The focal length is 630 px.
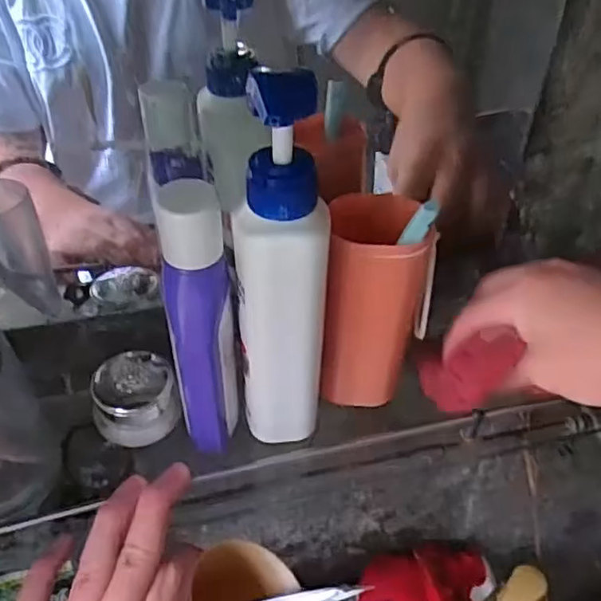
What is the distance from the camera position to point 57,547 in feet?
1.185

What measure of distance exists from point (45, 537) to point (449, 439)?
0.864ft

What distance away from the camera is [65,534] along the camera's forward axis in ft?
1.223

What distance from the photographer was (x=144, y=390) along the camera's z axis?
40.0 centimetres

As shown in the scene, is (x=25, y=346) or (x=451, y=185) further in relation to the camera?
(x=451, y=185)

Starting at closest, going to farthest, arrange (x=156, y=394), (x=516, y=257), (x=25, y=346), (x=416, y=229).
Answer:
(x=416, y=229)
(x=156, y=394)
(x=25, y=346)
(x=516, y=257)

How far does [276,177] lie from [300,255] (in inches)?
1.60

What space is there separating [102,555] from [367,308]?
205mm

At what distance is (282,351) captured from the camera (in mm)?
356

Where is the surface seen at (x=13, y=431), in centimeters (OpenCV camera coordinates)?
(-17.1, 7.8, 37.3)

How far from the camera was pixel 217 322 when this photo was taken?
0.344 m

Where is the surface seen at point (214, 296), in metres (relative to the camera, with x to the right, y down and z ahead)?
(-0.047, -0.002, 0.338)

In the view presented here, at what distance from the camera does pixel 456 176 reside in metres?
0.500

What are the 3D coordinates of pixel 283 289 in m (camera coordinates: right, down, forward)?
(-0.009, -0.006, 0.324)

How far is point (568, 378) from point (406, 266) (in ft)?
0.391

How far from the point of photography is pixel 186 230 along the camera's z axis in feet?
1.011

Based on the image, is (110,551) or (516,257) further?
(516,257)

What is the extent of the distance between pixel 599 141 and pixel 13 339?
435 mm

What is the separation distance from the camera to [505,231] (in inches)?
19.09

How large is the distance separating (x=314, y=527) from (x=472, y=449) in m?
0.339

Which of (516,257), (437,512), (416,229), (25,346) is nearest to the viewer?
(416,229)

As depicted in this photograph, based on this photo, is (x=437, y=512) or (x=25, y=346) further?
(x=437, y=512)

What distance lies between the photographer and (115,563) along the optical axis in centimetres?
34.5
